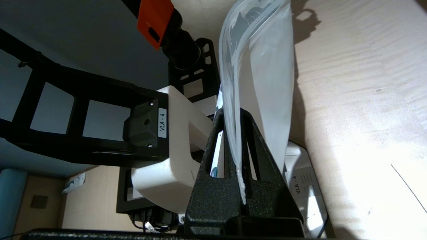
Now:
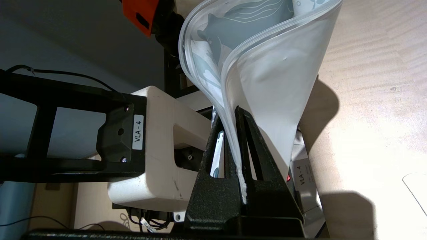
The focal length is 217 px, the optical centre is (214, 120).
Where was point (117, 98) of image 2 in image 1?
[144, 93]
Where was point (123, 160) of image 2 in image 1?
[149, 146]
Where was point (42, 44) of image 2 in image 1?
[49, 56]
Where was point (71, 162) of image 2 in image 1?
[109, 143]
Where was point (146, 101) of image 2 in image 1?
[168, 98]
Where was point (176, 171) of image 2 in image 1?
[192, 162]
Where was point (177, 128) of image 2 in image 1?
[191, 127]
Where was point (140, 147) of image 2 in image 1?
[164, 135]
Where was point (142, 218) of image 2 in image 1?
[147, 222]
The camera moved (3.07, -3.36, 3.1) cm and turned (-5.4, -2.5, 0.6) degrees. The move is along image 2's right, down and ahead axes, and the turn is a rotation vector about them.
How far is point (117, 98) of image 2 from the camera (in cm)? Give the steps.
In image 1: (144, 93)
Lens distortion: small
With the camera's turn undone = (144, 93) rotated by (5.4, 2.5, -0.6) degrees = (153, 73)
Shift in x = 153 - 117 = 36 px
Pixels from centre = 153 - 214 = -61 px
Depth = (focal length * move right - pixels from centre * move ahead) / shift = (217 * 3.07 - (-61) * 3.1) / 36 = (666.19 - (-189.1)) / 36 = 855.29 / 36 = 23.8 cm
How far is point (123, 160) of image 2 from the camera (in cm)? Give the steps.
In image 1: (149, 146)
Lens distortion: small
With the camera's turn undone = (149, 146) rotated by (5.4, 2.5, -0.6) degrees = (160, 126)
Shift in x = 160 - 123 = 37 px
Pixels from centre = 160 - 214 = -54 px
Depth = (focal length * move right - pixels from centre * move ahead) / shift = (217 * 3.07 - (-54) * 3.1) / 37 = (666.19 - (-167.4)) / 37 = 833.59 / 37 = 22.5 cm
